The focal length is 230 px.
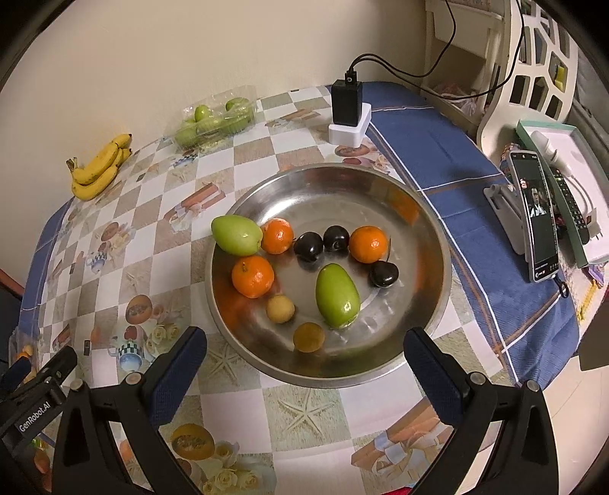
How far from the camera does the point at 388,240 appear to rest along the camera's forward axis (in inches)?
9.33

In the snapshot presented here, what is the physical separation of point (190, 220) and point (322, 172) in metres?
0.186

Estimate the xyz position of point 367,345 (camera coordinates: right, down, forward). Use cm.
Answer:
(5.7, 7.4, 19.2)

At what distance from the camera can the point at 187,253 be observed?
267 millimetres

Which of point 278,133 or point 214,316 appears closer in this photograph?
point 214,316

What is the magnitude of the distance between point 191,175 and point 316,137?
21.4cm

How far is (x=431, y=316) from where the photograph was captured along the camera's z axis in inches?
6.57

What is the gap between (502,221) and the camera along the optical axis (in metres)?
0.228

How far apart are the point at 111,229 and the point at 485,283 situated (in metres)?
0.572

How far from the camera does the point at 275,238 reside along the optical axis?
226mm

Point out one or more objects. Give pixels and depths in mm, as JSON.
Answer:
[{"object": "steel bowl", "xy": [434, 300], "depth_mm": 177}]

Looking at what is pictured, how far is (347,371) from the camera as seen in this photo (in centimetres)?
16.5

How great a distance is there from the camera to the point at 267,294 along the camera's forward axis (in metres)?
0.228

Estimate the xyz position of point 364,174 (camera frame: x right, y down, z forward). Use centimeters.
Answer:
(7.0, -10.0, 24.8)

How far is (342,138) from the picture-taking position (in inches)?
12.27

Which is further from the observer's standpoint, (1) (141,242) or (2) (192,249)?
(1) (141,242)

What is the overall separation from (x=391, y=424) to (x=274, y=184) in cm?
27.1

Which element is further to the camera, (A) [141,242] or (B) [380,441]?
(A) [141,242]
